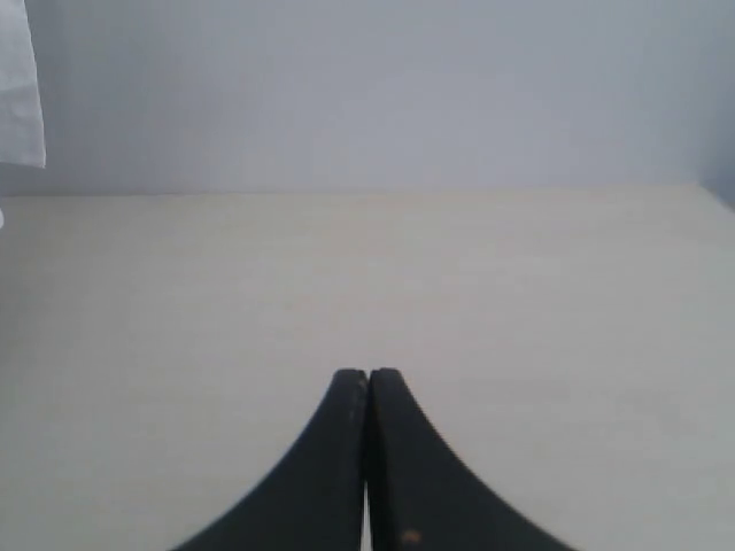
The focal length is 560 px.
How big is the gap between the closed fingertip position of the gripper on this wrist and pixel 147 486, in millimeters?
265

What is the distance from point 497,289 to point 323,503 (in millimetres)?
447

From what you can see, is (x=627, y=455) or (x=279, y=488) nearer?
(x=279, y=488)

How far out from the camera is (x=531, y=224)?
23.75 inches

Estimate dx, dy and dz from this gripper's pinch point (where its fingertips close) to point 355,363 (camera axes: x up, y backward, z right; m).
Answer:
(-0.049, -0.298, -0.007)

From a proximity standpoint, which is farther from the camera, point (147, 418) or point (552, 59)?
point (552, 59)

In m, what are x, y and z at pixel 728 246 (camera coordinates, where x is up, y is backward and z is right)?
(0.007, -0.569, 0.362)

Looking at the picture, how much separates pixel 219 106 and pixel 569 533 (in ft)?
1.68

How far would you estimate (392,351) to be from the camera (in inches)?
16.92

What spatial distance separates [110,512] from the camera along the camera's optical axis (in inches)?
12.41

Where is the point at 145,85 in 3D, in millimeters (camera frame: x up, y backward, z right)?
(176, -598, -231)

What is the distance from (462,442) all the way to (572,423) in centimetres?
7.7

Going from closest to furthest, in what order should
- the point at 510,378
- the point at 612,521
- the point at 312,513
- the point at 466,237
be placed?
the point at 312,513, the point at 612,521, the point at 510,378, the point at 466,237

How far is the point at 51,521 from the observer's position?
0.31 meters

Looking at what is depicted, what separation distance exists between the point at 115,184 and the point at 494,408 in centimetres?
49.8

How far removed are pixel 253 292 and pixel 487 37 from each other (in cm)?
35.5

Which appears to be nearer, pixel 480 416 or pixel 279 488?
pixel 279 488

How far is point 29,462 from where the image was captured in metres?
0.34

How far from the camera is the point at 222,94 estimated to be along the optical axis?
23.99 inches

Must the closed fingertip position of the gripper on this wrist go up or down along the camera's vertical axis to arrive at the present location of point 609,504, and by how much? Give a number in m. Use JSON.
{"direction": "down", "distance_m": 0.111}

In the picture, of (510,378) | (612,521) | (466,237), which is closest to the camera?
(612,521)

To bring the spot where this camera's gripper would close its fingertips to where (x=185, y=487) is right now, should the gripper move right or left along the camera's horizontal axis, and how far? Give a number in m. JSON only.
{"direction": "left", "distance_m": 0.103}

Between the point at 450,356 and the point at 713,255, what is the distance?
1.023 feet

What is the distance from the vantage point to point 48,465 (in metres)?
0.34

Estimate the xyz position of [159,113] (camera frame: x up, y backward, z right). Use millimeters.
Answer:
(152, -615, -223)

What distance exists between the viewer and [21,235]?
574 millimetres

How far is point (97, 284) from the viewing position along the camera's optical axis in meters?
0.50
